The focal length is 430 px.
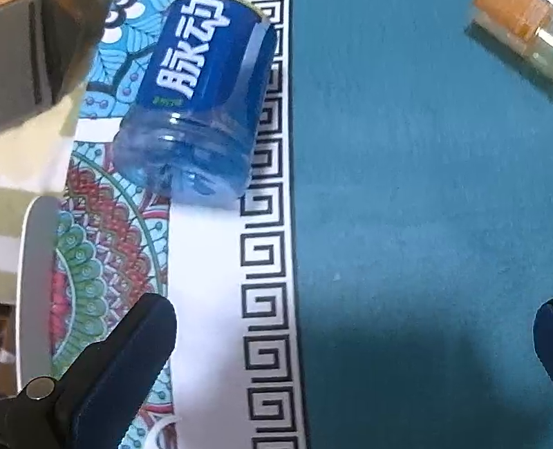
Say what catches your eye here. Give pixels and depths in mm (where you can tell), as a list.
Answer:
- blue cup [198,100]: 161 mm
- teal cloth [430,204]: 200 mm
- orange-labelled glass [544,21]

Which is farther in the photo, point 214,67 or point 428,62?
point 428,62

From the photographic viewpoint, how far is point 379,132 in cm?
21.3

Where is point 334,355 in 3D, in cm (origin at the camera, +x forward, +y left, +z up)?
(18.9, -2.5, -6.0)

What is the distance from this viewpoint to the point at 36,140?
0.466m

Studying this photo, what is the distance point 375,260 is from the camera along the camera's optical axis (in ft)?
0.647

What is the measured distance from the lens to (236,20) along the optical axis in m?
0.173

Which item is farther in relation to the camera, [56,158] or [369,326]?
[56,158]

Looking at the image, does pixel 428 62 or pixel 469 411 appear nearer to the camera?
pixel 469 411

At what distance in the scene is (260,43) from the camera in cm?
18.5

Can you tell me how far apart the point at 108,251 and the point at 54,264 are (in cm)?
3.1

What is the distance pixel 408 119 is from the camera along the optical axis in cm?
21.2

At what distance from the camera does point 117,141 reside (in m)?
0.166

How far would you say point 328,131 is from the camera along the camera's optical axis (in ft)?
0.707

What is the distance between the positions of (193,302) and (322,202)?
8.0 centimetres

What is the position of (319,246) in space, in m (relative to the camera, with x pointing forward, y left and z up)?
(0.202, -0.020, -0.010)

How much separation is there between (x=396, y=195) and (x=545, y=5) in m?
0.130

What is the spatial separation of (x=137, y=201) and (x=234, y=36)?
99 millimetres
